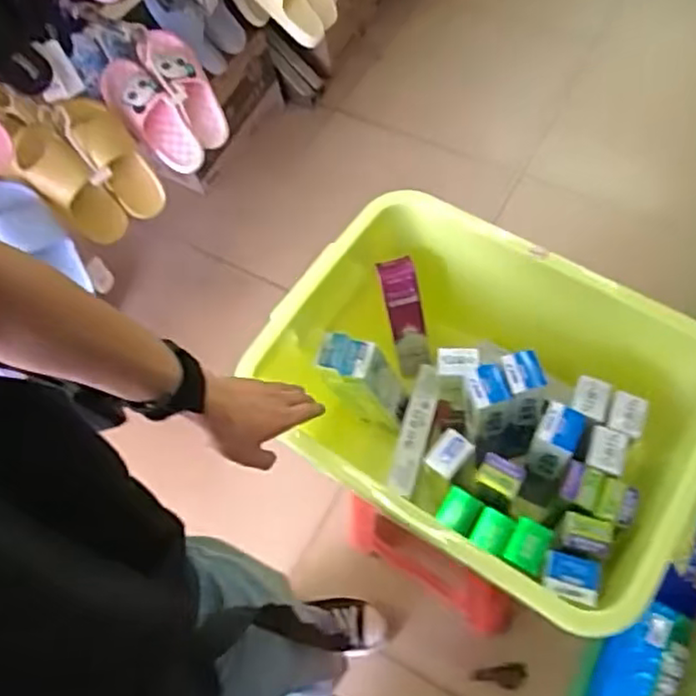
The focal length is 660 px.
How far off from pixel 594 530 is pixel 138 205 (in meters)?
0.99

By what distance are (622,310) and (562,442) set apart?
18.3 centimetres

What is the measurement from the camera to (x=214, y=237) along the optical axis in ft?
5.76

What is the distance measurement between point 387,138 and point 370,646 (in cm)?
130.4

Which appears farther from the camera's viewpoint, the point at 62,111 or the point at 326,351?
the point at 62,111

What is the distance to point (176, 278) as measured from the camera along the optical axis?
1.73m

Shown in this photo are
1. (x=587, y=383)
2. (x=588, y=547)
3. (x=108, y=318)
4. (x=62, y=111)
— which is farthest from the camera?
(x=62, y=111)

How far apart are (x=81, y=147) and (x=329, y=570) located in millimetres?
926

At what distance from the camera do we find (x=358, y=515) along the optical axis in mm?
1329

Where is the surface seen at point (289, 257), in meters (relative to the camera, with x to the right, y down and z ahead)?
(-0.149, -0.239, 1.726)

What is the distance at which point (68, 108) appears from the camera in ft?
4.03

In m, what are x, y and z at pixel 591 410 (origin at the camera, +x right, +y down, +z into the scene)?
(0.291, 0.073, 0.772)

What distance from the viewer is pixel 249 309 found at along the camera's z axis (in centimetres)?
172.4

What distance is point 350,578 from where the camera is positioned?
134.2 centimetres

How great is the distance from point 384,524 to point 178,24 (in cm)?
111.1

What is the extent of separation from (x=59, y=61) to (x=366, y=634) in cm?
113.1

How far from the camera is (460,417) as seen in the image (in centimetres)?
91.4

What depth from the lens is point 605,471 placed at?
0.75 meters

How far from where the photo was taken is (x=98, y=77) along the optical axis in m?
1.28

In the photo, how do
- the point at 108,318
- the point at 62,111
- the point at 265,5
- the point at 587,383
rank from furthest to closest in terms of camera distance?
the point at 265,5 > the point at 62,111 > the point at 587,383 > the point at 108,318

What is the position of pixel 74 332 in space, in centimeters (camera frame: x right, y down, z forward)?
(-17.5, -1.1, 44.4)

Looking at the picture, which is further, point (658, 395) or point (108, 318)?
point (658, 395)
